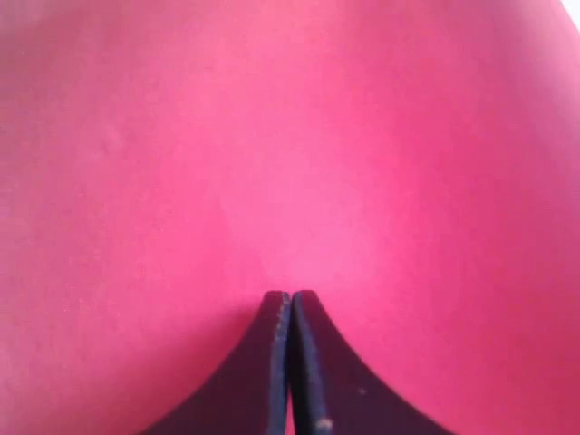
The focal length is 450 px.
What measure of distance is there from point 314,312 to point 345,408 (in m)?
0.04

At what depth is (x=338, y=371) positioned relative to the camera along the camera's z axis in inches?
3.11

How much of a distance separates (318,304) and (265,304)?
0.01 metres

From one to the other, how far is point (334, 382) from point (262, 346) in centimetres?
1.8

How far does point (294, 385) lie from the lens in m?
0.10

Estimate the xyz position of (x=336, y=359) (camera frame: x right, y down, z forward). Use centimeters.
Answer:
(0.9, 3.0, 8.3)

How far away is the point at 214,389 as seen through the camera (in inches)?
2.86

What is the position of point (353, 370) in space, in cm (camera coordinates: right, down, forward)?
(1.2, 3.0, 8.0)

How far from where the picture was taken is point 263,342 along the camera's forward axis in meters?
0.09

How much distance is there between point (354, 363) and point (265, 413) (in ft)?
0.07

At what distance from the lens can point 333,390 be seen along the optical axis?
0.07m

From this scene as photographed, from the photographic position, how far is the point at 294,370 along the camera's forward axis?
100mm

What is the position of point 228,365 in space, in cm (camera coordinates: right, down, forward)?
(-1.1, 3.0, 8.1)

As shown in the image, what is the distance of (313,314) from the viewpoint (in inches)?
3.97

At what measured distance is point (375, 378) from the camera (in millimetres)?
77

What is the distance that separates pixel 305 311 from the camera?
102mm
